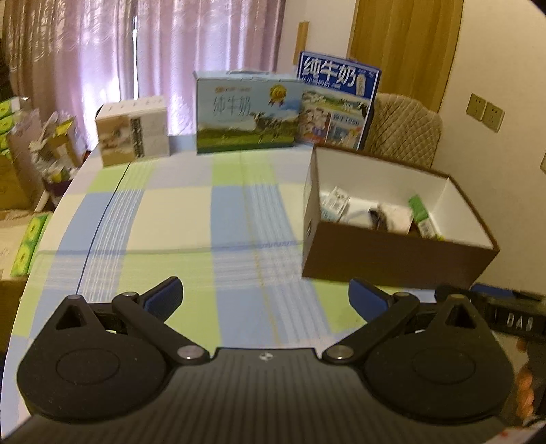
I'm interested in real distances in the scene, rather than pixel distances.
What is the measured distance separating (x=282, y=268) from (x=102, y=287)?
11.12 inches

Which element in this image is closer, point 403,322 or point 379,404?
point 379,404

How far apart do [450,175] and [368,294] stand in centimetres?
54.7

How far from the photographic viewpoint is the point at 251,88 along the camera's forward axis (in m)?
0.560

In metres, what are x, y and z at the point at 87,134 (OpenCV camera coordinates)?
(-1.178, -0.544, 1.312)

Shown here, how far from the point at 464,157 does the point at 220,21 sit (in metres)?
1.413

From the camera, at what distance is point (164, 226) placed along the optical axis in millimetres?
432

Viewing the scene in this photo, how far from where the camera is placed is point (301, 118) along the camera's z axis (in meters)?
0.710

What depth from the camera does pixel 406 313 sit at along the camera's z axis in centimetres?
7.5

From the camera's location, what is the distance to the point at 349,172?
52.0cm

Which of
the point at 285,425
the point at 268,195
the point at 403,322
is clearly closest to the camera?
the point at 285,425

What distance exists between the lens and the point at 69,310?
0.225 feet

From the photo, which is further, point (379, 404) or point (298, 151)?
point (298, 151)

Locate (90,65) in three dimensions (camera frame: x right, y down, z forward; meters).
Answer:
(-1.054, -0.910, 1.048)

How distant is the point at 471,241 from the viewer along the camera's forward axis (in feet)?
1.250

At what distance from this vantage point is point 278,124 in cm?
65.5

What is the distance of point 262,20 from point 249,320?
1.491m

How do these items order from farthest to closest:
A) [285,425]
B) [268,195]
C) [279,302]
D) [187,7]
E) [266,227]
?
[187,7], [268,195], [266,227], [279,302], [285,425]

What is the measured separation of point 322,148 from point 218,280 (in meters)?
0.326

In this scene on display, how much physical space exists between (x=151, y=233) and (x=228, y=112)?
34.9 cm

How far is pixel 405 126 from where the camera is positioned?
0.800 metres

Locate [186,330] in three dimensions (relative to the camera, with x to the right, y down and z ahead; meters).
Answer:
(-0.102, 0.145, 0.294)

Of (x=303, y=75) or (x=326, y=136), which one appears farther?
(x=326, y=136)
